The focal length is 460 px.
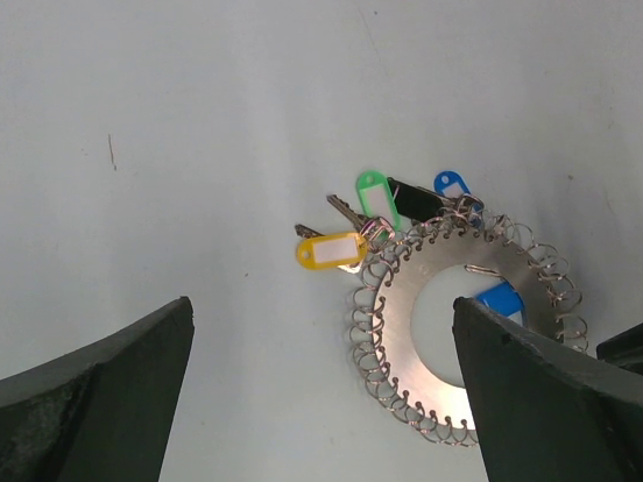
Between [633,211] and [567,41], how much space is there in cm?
15.0

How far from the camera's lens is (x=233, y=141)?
1.078 ft

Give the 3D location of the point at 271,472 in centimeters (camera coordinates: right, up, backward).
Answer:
(-3.2, -15.1, -29.1)

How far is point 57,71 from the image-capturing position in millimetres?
322

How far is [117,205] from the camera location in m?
0.31

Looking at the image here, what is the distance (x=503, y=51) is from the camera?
1.215 feet

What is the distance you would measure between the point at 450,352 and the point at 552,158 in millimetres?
175

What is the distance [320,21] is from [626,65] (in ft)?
0.85

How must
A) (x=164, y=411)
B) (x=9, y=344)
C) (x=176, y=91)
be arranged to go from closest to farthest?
(x=164, y=411)
(x=9, y=344)
(x=176, y=91)

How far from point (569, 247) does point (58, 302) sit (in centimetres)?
36.6

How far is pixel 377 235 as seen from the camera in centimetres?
32.7

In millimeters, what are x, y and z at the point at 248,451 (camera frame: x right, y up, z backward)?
(-47, -137, -291)

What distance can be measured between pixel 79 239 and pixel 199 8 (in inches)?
7.50

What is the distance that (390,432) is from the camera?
30.4 cm

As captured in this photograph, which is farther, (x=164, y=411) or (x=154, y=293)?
(x=154, y=293)

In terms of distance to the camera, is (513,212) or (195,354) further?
(513,212)

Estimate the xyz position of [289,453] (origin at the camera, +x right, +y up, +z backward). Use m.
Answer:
(-0.021, -0.140, -0.294)

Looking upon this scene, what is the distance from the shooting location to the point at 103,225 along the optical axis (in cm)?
30.6

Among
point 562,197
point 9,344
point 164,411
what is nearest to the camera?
point 164,411

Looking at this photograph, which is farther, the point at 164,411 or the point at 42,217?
the point at 42,217

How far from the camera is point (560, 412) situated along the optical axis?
82 millimetres

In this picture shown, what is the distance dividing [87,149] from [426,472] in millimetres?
320

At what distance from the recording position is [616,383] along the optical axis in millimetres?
81
